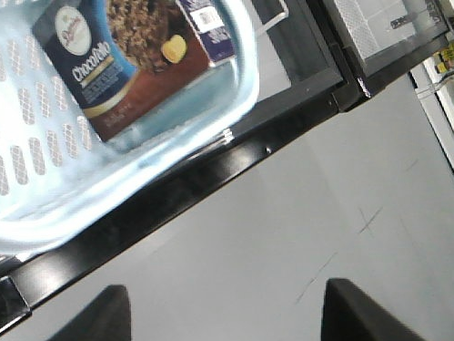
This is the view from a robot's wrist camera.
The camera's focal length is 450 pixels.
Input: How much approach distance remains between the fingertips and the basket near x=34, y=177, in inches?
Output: 10.2 in or so.
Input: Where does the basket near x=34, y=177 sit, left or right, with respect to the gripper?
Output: Left, judging by the image.
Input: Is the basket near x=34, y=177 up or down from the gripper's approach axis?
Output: It's down.
